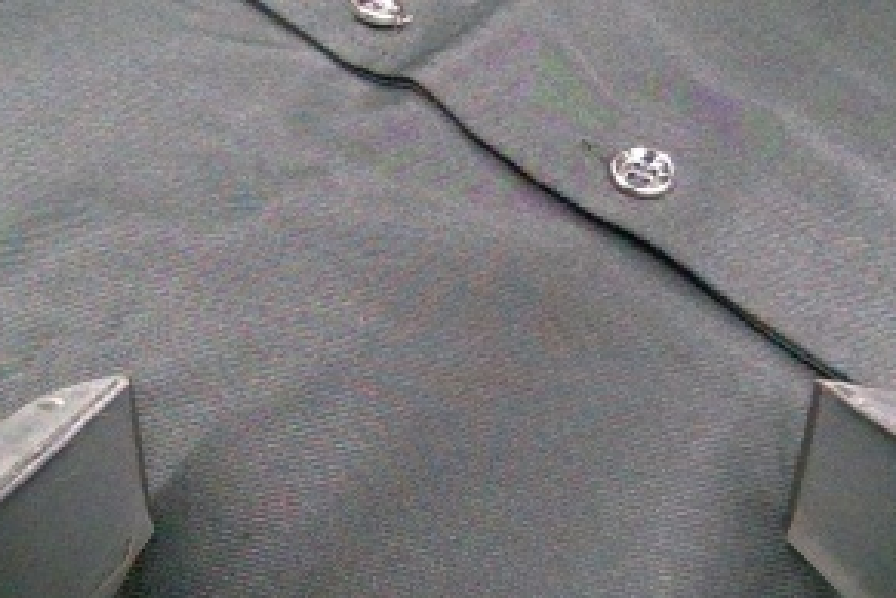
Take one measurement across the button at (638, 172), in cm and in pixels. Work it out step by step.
True span ≈ 1.1 cm
Edges: (611, 172), (672, 172)
Apparent span = 672 - 611 = 61 px
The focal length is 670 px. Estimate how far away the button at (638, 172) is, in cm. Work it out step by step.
Distance = focal length × true span / apparent span = 670 × 1.1 / 61 = 12.1 cm
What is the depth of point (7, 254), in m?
0.114
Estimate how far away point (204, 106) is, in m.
0.129
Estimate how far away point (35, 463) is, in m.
0.061
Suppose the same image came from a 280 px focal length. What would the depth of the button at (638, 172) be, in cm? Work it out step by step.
Distance = focal length × true span / apparent span = 280 × 1.1 / 61 = 5.0 cm
